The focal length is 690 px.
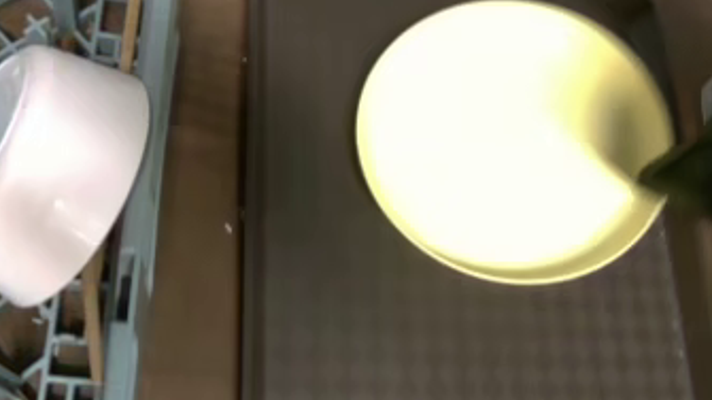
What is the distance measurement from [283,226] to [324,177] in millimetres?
42

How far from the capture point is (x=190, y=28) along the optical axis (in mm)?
436

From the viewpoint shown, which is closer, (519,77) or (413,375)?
(413,375)

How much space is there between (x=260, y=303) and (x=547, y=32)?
263mm

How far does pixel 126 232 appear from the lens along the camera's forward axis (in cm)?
27.6

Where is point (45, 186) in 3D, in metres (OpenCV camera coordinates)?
(-0.119, -0.006, 0.253)

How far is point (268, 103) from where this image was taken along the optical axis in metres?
0.43

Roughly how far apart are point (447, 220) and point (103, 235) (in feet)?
0.77

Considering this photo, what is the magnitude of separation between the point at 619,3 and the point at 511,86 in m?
0.13

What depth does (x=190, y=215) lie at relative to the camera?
0.39m

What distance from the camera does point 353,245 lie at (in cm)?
41.6

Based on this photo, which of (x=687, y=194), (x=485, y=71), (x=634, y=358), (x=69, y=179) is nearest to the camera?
(x=69, y=179)

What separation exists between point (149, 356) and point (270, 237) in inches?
3.84

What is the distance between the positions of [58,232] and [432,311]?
0.23 metres

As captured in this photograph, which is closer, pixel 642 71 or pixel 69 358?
pixel 69 358

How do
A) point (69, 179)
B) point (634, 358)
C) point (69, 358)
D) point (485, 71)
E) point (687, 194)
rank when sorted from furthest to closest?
point (485, 71)
point (634, 358)
point (687, 194)
point (69, 358)
point (69, 179)

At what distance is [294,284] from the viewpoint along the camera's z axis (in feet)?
1.30

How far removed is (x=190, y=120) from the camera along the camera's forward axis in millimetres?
413

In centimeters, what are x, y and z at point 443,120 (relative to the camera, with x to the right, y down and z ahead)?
(5.4, -5.0, 46.3)

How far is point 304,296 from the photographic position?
1.296 feet

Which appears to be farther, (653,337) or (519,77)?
(519,77)

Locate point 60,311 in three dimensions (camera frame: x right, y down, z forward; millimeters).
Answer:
(-153, 58, 338)

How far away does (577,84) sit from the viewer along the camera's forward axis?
19.27 inches
